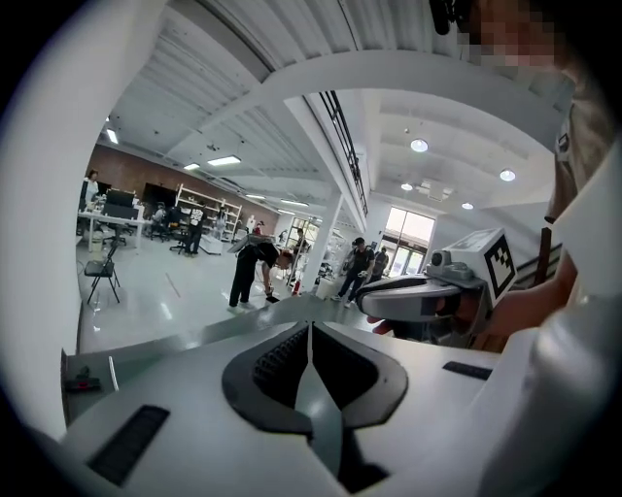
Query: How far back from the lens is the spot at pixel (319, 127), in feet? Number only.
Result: 5.4
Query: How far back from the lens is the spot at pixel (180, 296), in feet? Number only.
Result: 6.0
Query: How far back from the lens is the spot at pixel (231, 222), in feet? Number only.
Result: 17.4
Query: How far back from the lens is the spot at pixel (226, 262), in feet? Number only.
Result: 13.8
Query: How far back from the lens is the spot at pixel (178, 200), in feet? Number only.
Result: 13.7
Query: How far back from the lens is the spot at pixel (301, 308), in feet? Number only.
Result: 7.9
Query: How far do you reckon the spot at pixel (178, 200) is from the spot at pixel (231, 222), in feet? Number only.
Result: 7.4
